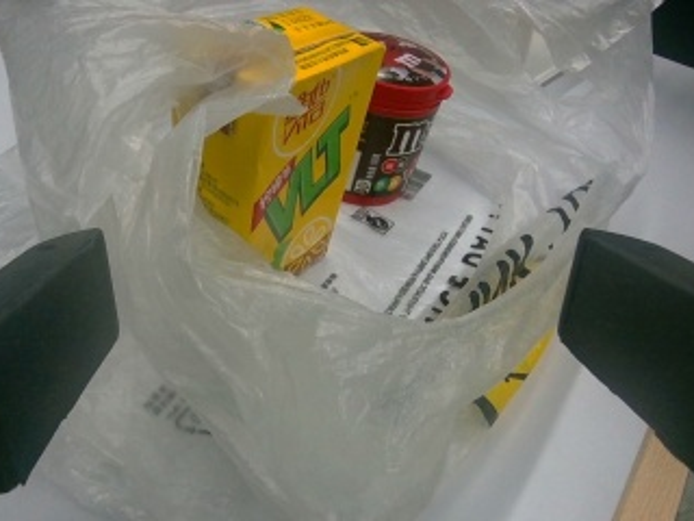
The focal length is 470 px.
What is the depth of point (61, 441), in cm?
16.3
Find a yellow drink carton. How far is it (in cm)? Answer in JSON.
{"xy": [291, 163], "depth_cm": 16.5}
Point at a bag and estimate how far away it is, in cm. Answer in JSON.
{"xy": [335, 413], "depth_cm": 10.1}
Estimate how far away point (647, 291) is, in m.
0.07
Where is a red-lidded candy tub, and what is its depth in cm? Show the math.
Pixel: (400, 120)
Edges: (392, 200), (411, 42)
Size in the image = √((411 − 392)² + (200 − 42)²) = 159 px
True size ≈ 8.5 cm
Distance = focal length × true size ÷ size in the image = 470 × 8.5 ÷ 159 = 25.1 cm
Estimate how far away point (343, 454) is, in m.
0.10
